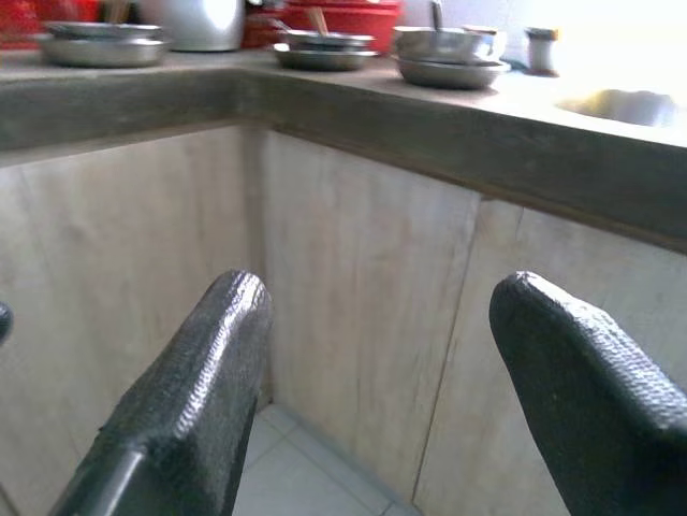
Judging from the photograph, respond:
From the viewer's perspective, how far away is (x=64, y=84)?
52.9 centimetres

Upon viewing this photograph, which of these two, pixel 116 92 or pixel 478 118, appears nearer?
pixel 478 118

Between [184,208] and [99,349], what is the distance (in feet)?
0.855

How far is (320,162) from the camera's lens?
0.691m

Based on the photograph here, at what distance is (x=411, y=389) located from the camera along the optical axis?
73.8cm

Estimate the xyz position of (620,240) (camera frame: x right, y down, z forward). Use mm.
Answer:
(278, -13, 436)

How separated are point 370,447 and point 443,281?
458 mm

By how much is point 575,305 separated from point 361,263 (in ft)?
2.074

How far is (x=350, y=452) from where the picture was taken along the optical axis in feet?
3.104

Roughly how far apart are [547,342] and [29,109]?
2.032 ft

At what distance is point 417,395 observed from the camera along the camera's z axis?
73.6 cm

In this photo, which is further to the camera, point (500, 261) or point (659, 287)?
point (500, 261)

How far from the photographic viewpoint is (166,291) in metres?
0.747

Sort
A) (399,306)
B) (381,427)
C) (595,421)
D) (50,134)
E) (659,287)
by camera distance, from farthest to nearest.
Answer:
(381,427), (399,306), (50,134), (659,287), (595,421)

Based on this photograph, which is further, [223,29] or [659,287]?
[223,29]

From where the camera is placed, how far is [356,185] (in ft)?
2.155

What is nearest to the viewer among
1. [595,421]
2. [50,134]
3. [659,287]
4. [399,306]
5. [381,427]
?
[595,421]

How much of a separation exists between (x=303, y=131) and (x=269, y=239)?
266 millimetres

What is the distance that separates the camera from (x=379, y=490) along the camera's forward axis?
0.926m

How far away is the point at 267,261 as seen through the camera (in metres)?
0.897

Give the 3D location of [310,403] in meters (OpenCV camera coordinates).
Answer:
(-0.075, 0.340, 0.985)

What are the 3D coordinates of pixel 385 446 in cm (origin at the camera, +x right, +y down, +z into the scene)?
(8.2, 37.7, 84.9)

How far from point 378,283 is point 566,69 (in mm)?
553
